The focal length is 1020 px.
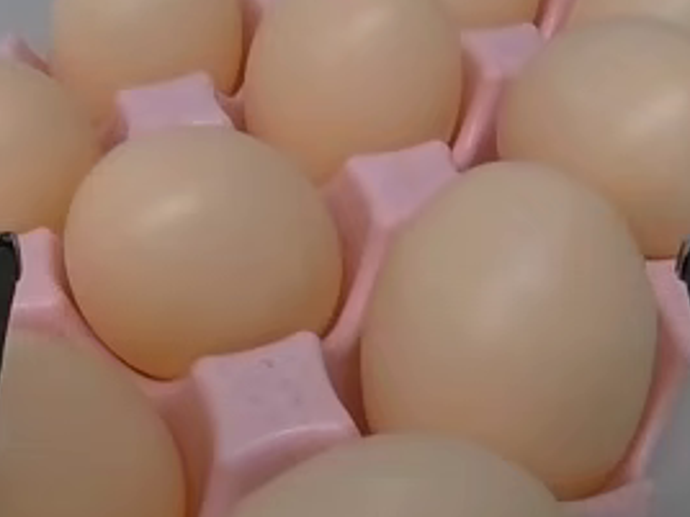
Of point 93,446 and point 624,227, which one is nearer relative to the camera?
point 93,446

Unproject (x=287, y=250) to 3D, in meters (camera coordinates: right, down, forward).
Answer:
(-0.008, -0.001, 0.141)

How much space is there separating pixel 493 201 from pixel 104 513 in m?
0.06

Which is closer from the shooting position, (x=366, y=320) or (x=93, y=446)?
(x=93, y=446)

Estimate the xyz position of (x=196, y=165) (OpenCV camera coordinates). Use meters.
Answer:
(-0.021, -0.013, 0.140)

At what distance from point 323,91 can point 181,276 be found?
0.162 feet

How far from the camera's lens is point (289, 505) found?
0.11m

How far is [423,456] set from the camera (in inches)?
4.31

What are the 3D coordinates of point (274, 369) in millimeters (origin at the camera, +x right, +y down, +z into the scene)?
(-9, 14, 133)

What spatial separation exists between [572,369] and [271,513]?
0.138 feet

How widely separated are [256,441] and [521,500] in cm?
3.3

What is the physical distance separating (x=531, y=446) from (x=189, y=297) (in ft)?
0.15

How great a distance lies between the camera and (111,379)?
0.13 m

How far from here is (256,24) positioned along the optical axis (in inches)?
7.81

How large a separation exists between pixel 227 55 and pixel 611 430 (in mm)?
101

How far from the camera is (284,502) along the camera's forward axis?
10.6cm

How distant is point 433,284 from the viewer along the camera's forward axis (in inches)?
5.07

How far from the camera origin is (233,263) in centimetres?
13.6

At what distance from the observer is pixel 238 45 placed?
191 millimetres

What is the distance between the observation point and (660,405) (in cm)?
14.0
